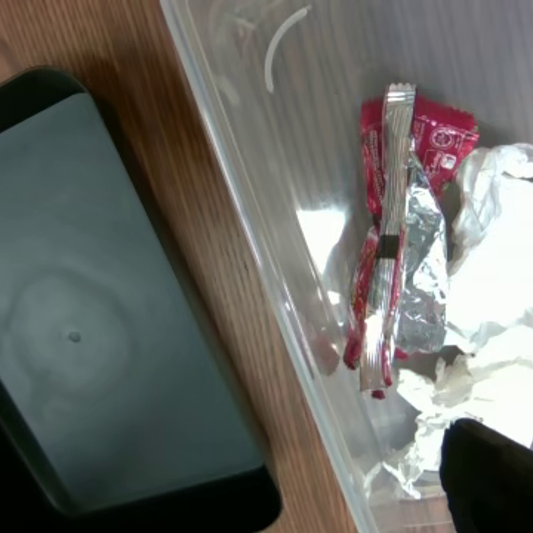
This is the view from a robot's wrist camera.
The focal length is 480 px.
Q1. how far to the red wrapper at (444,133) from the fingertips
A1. The fingertips are 16.7 cm from the red wrapper at (444,133).

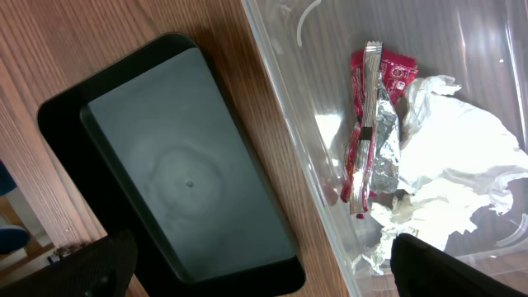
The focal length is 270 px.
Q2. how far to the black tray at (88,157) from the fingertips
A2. The fingertips are 27.6 cm from the black tray at (88,157).

